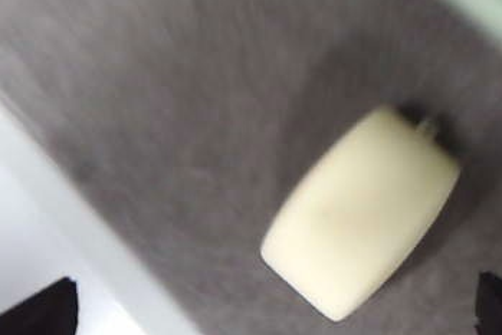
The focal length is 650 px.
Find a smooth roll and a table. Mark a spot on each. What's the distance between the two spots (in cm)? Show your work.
Smooth roll: pixel (361, 213), depth ≈ 17.6 cm
Table: pixel (164, 56), depth ≈ 24.1 cm
Gap across the image ≈ 8.2 cm
Depth gap = 24.1 − 17.6 = 6.5 cm
Straight-line distance = √(gap across the image² + depth gap²) = √(8.2² + 6.5²) = 10.5 cm
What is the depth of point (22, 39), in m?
0.26
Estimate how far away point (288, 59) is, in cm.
22.5
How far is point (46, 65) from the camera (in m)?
0.26
